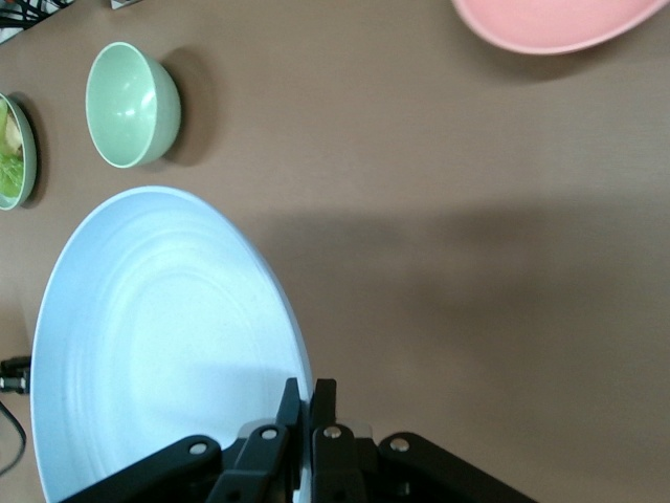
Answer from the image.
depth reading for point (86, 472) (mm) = 209
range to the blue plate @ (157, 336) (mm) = 209
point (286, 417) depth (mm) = 129
